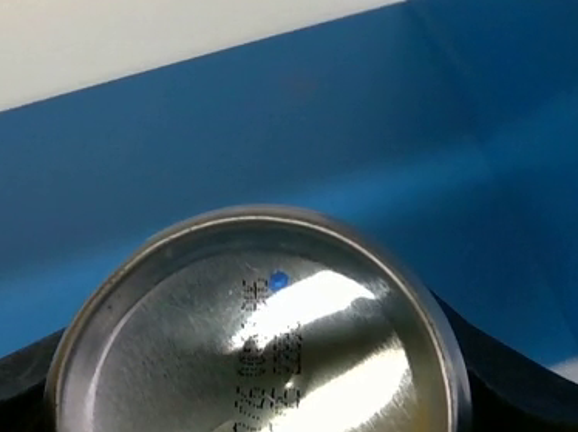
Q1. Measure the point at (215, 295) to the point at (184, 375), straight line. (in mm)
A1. 11 mm.

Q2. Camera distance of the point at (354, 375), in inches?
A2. 3.1 in.

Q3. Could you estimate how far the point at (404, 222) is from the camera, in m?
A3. 0.264 m.

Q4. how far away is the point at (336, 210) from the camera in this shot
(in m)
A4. 0.269 m.

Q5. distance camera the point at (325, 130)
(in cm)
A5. 28.8 cm.

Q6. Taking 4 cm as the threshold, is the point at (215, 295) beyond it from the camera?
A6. Yes.

